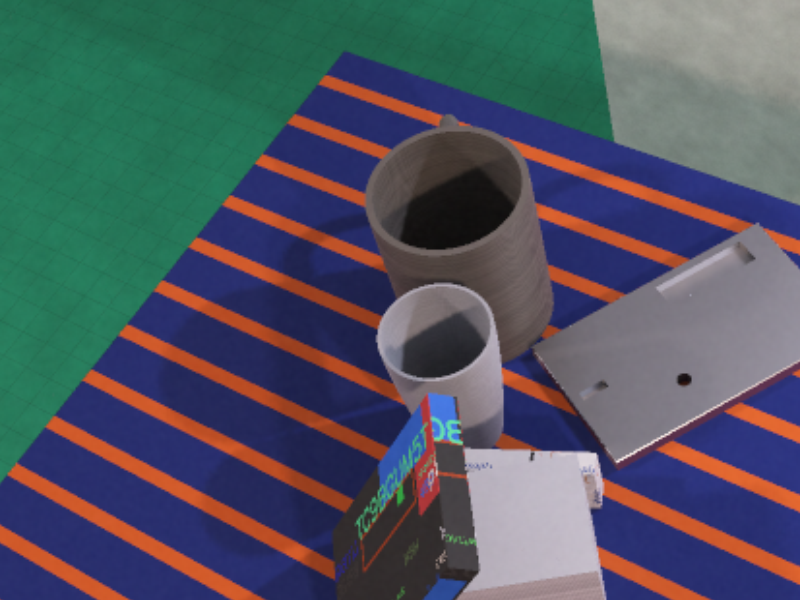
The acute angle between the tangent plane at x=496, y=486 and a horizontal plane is 0 deg.
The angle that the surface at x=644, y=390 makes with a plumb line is 90 deg.
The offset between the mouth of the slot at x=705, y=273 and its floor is 6 millimetres.
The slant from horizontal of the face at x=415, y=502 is 57 deg.
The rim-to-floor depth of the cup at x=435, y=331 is 91 millimetres.
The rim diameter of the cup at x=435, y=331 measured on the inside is 57 millimetres.
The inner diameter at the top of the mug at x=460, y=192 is 81 millimetres.
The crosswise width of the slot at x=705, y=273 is 15 millimetres.
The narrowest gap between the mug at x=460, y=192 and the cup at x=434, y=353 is 6 millimetres.
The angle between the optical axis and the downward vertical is 37 deg.
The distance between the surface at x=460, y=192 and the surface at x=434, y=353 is 100 millimetres.
